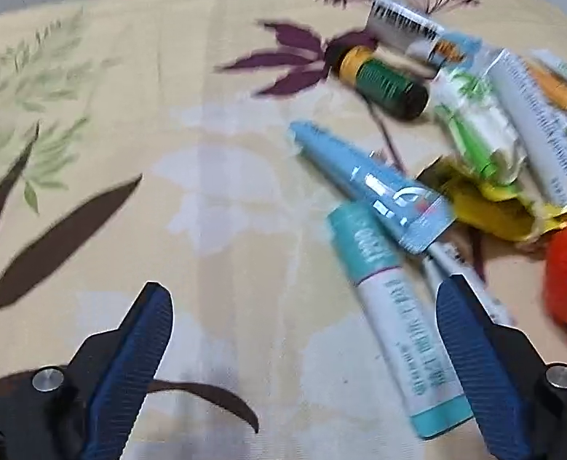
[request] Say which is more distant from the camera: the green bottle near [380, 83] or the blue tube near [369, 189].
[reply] The green bottle
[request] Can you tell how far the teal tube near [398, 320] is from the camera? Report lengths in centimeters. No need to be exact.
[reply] 14cm
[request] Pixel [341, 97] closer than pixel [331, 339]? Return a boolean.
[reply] False
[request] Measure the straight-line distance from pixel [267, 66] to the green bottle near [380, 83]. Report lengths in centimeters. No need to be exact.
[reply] 8cm
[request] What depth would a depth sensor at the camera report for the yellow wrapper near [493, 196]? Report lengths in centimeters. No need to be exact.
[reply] 15cm
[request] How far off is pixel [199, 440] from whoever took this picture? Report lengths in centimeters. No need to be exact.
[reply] 12cm
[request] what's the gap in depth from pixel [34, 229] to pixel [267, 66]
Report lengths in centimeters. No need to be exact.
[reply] 9cm
